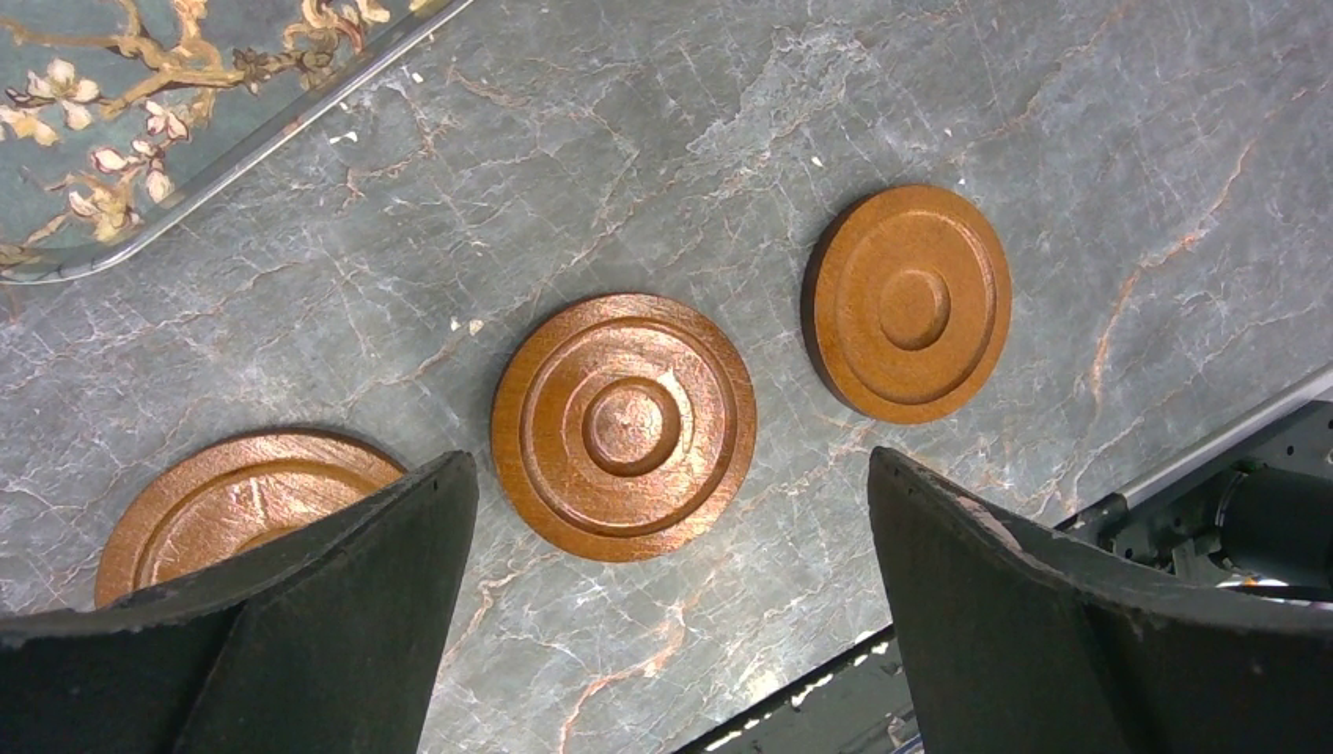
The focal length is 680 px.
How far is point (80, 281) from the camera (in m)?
0.217
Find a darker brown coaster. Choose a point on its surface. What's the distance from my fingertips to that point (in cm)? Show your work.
Where the fingertips would meet: pixel (668, 464), depth ≈ 14.9 cm
Darker brown coaster: pixel (623, 420), depth ≈ 27.5 cm
Forward = object depth − fingertip depth = 27.5 − 14.9 = 12.6 cm
Right of the fingertips ≈ -2.0 cm
Down from the fingertips ≈ -0.2 cm
Straight-line distance = √(forward² + right² + down²) = √(12.6² + (-2.0)² + (-0.2)²) = 12.8 cm
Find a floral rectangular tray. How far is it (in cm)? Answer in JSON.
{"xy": [159, 87], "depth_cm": 21.5}
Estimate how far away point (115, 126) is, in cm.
21.3
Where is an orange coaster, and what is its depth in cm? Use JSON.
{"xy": [266, 483], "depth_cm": 23.4}
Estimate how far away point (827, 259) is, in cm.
29.2
